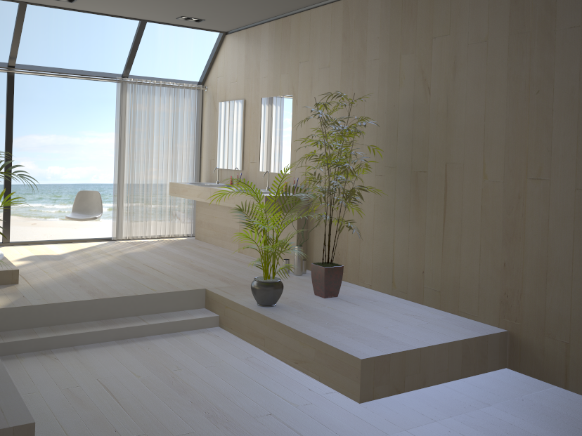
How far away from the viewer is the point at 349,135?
17.7ft

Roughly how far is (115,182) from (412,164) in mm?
4169

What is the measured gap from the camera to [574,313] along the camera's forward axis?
4112 millimetres

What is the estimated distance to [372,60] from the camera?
5.59m

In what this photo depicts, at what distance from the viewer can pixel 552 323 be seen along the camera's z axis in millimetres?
4244

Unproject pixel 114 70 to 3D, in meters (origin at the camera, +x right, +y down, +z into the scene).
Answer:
(-5.05, -4.22, 17.42)

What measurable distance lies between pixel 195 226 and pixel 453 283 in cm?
436

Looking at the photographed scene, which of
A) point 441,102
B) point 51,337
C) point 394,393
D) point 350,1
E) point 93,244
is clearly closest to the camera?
point 394,393

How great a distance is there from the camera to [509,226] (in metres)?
4.47

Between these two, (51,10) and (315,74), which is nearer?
(315,74)

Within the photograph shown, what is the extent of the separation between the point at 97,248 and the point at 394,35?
169 inches

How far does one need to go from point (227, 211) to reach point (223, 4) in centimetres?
253

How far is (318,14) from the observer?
623cm

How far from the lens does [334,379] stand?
3.99 m

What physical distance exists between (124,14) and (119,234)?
2.77m

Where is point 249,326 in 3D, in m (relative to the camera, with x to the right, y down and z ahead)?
(-0.32, 0.82, 4.85)

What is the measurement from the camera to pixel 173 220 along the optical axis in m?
8.35

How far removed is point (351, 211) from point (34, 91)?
1360 centimetres

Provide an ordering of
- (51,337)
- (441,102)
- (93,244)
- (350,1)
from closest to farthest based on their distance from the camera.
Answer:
(51,337)
(441,102)
(350,1)
(93,244)

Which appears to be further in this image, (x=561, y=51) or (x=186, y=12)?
(x=186, y=12)

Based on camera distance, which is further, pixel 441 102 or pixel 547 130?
pixel 441 102

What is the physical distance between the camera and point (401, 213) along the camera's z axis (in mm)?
5371

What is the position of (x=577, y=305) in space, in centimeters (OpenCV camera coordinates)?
(182, 55, 409)
